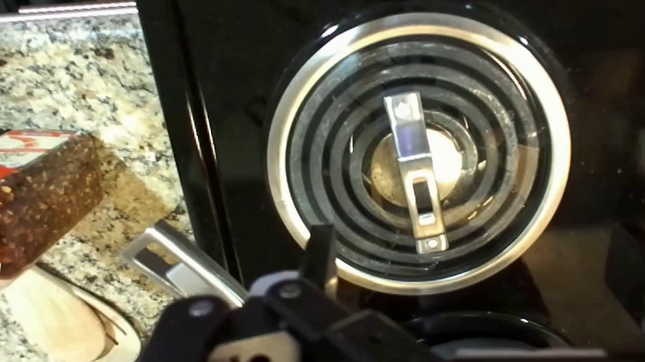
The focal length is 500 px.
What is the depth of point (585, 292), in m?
0.362
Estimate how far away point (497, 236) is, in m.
0.320
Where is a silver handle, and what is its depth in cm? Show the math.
Position in the image: (403, 106)
Opposite edges: (401, 176), (433, 169)
Size in the image = sqrt((433 - 401)^2 + (176 - 169)^2) = 33 px
Physical size ≈ 1.7 cm
Distance from the camera = focal length * physical size / size in the image = 500 * 1.7 / 33 = 25.8 cm
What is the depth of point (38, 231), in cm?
29.7
